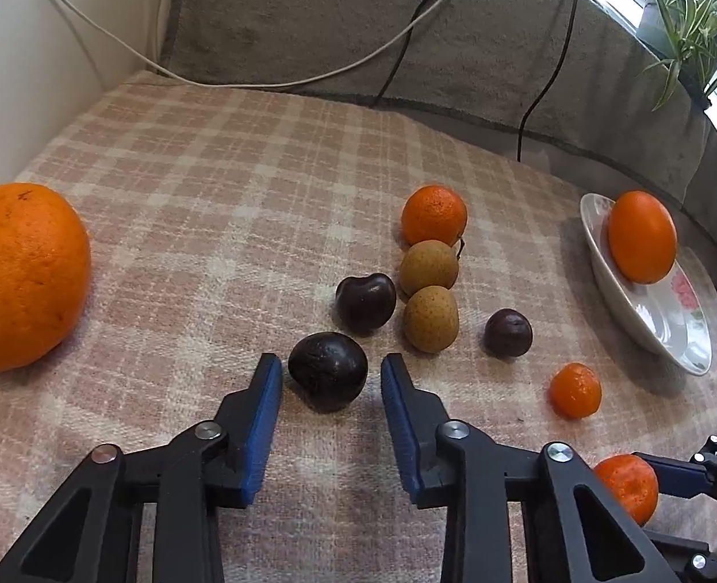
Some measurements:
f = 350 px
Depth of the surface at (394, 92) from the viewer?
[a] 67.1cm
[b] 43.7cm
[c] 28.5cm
c
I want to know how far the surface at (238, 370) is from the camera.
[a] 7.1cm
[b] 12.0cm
b
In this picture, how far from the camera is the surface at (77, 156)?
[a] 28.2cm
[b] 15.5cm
b
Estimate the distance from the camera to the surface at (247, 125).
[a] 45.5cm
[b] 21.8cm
b
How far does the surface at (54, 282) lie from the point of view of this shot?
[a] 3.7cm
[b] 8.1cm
b
